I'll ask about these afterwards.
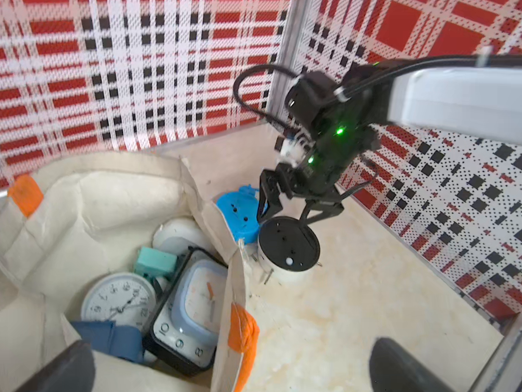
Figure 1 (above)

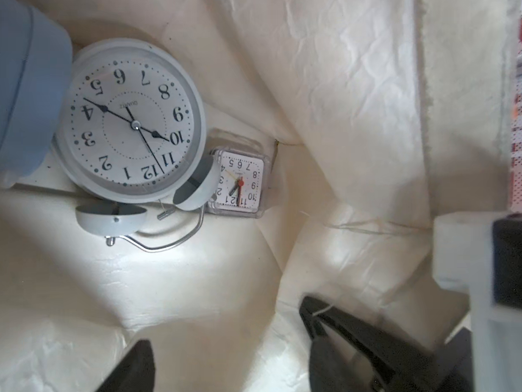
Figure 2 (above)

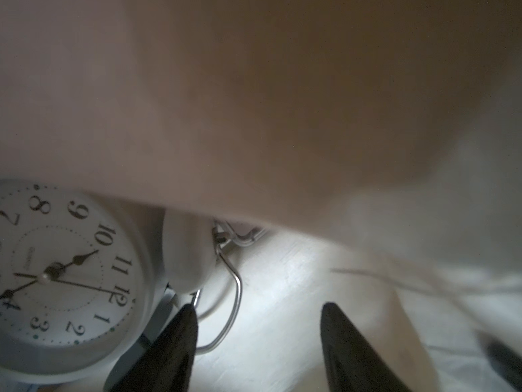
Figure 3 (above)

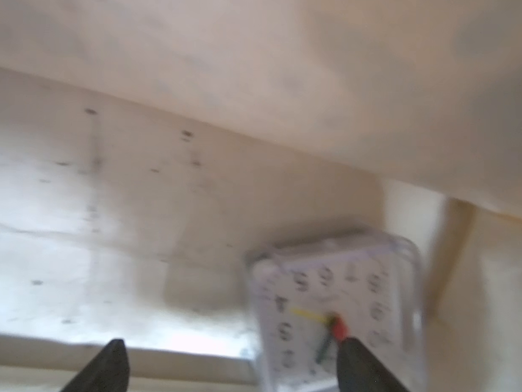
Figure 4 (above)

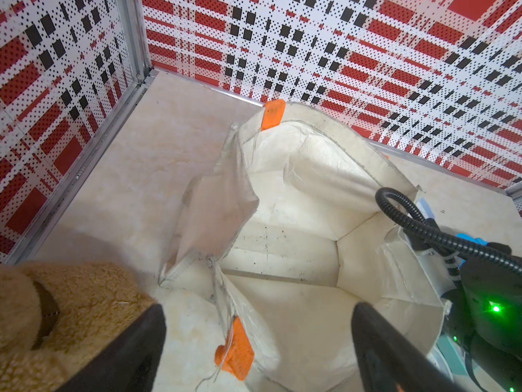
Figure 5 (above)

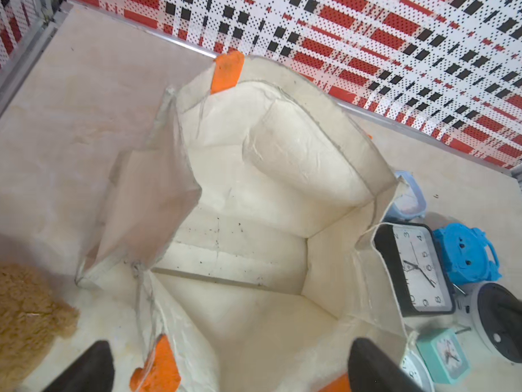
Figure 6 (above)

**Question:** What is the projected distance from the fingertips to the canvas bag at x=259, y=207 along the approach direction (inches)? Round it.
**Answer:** 13 inches

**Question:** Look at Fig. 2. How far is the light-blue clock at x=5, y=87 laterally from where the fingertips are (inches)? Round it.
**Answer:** 4 inches left

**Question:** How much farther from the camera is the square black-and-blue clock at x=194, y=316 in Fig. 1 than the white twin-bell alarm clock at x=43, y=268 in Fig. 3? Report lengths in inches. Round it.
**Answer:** 9 inches

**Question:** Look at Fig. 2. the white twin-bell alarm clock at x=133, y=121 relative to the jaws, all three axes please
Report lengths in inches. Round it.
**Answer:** 3 inches left / 2 inches up / 6 inches forward

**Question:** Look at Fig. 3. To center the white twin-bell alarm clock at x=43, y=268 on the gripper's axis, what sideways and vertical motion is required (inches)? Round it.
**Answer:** 4 inches left / 0 inches up

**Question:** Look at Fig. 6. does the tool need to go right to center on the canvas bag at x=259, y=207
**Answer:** Yes

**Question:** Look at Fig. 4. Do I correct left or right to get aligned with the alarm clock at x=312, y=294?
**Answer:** Right

